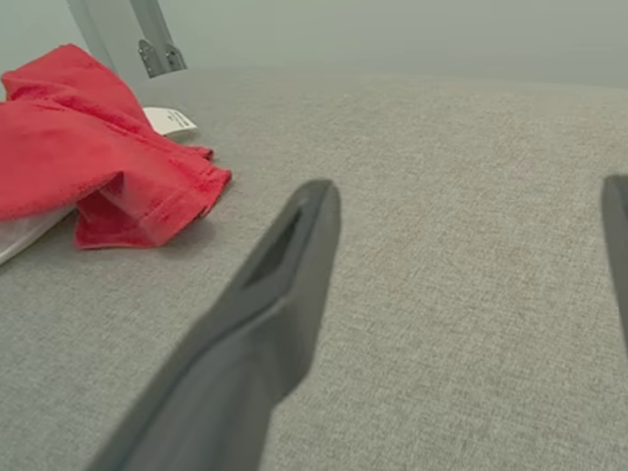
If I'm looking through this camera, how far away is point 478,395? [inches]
It's about 9.8 inches away.

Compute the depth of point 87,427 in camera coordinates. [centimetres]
I'd estimate 30.8 centimetres.

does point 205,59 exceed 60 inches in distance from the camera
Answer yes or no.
no

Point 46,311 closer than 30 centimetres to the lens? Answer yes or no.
no

